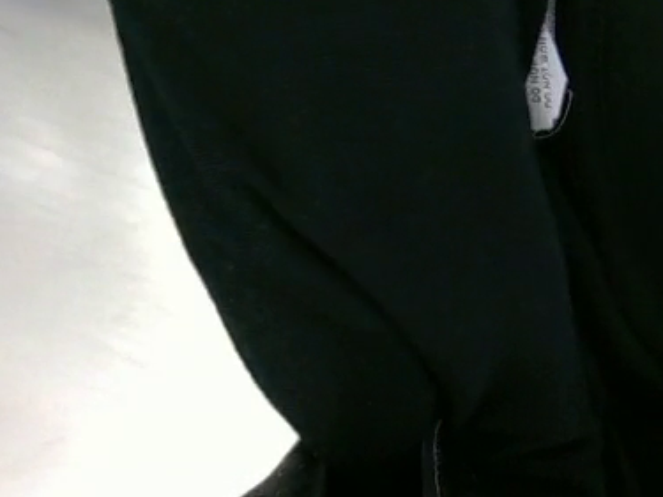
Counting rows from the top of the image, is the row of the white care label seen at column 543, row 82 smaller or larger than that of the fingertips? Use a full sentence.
The row number is smaller for the white care label seen at column 543, row 82.
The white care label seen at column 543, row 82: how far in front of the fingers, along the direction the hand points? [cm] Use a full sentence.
Looking down the gripper's axis, the fingertips are behind the white care label seen at column 543, row 82 by 4.5 cm.
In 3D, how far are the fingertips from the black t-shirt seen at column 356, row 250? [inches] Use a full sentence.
The straight-line distance between the gripper tips and the black t-shirt seen at column 356, row 250 is 1.9 in.
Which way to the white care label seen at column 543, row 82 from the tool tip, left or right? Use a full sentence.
Relative to the end effector, the white care label seen at column 543, row 82 falls on the right.
